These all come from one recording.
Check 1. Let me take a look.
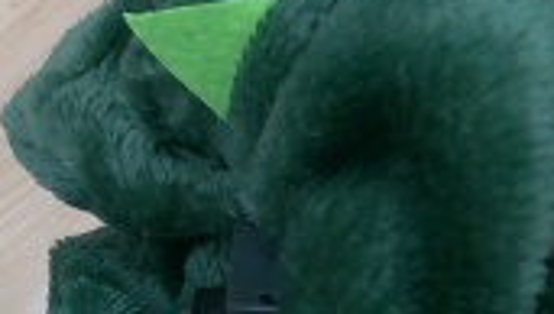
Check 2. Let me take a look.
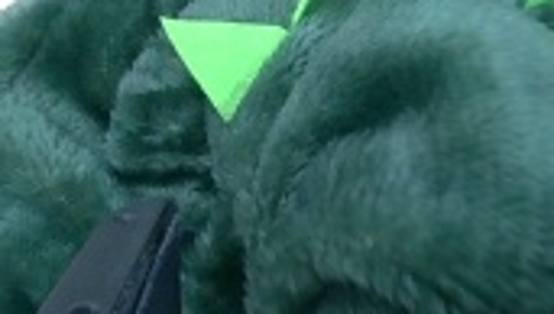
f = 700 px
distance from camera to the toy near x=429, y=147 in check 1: 67 mm
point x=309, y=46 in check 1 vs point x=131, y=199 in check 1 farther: point x=131, y=199 in check 1
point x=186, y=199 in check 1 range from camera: 103 mm
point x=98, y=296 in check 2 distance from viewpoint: 76 mm
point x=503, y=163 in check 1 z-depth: 62 mm
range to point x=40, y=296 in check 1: 284 mm
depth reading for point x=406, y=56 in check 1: 67 mm
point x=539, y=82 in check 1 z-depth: 63 mm
